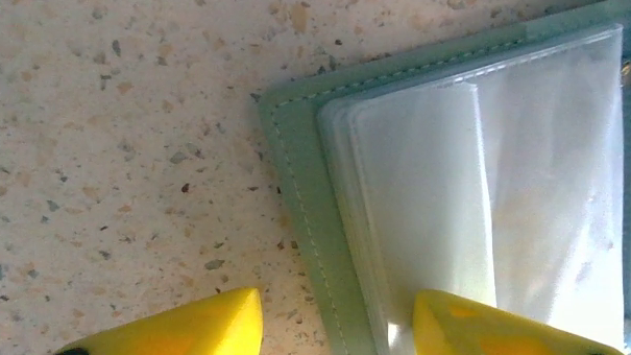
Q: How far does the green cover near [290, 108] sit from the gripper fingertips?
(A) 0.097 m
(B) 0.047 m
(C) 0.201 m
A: B
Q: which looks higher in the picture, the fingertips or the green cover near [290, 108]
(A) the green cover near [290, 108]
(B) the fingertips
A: A
